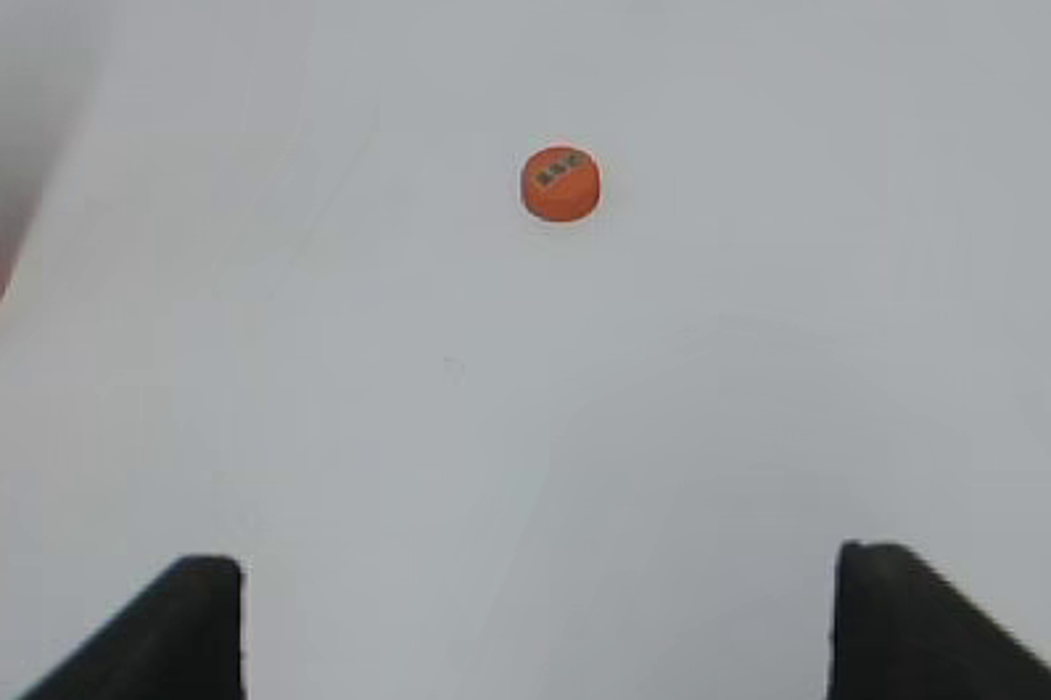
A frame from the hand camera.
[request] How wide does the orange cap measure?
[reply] 0.026 meters
